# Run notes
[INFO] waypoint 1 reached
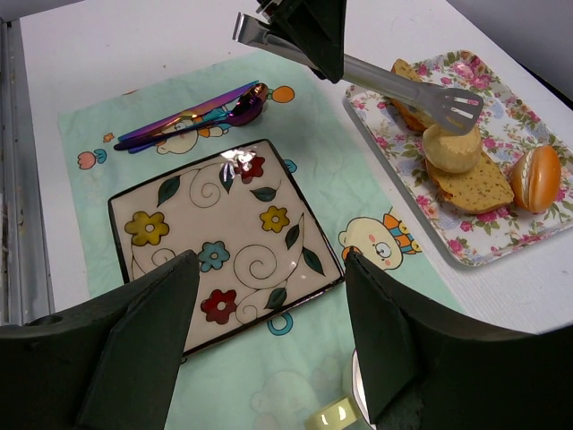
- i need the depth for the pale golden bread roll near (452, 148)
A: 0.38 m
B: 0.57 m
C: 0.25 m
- A
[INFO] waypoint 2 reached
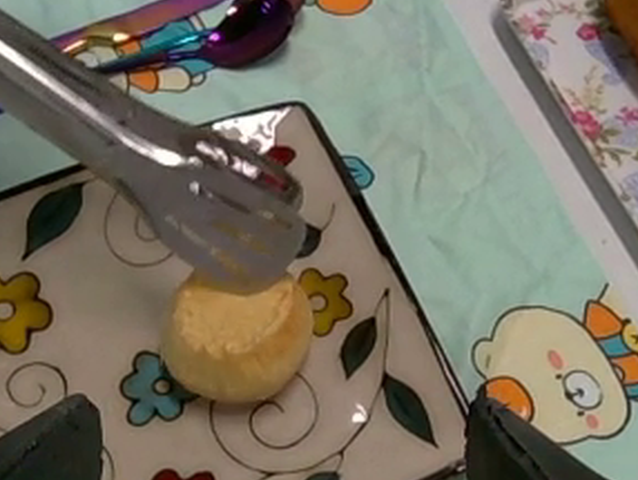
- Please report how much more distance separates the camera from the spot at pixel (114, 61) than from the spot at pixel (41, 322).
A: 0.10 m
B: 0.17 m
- A
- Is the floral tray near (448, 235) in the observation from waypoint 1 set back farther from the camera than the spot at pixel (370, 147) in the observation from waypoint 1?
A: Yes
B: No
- B
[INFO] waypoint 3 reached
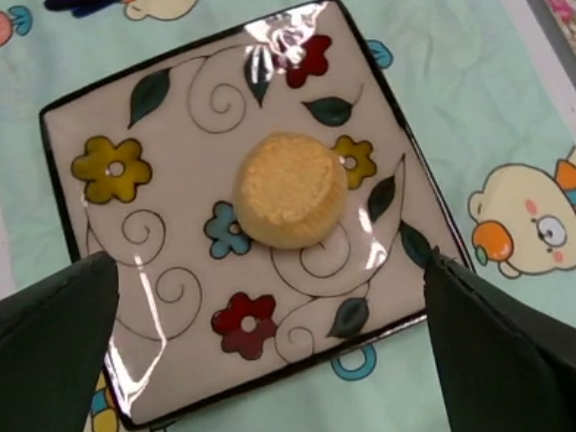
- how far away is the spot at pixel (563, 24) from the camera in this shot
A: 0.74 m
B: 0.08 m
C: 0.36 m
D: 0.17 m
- C
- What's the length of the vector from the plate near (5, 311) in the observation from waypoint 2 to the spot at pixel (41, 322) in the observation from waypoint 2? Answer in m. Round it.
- 0.02 m
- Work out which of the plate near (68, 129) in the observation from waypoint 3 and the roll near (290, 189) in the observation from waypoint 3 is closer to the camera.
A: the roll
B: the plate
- A
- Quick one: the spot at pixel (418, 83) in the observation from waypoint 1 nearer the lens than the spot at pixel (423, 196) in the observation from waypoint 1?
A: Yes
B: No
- A
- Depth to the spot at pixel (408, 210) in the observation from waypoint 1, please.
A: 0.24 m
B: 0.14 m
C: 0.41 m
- C
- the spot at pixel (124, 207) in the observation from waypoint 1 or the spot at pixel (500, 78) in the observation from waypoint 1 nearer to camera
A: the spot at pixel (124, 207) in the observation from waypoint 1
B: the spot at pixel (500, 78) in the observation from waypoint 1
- A
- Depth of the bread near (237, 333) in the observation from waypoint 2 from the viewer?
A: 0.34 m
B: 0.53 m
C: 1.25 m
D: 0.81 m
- A
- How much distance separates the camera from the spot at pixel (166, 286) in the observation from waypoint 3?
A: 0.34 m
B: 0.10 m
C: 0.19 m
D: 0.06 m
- A
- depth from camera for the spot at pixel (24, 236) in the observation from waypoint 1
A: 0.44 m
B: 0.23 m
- A
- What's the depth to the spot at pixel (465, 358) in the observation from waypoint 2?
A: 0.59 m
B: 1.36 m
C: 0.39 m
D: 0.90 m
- C
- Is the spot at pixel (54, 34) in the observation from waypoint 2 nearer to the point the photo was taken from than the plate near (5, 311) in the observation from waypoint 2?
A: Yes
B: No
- B
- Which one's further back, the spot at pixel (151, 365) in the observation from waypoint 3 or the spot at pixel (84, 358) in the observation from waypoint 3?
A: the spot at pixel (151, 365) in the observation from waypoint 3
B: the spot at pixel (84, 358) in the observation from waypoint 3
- A
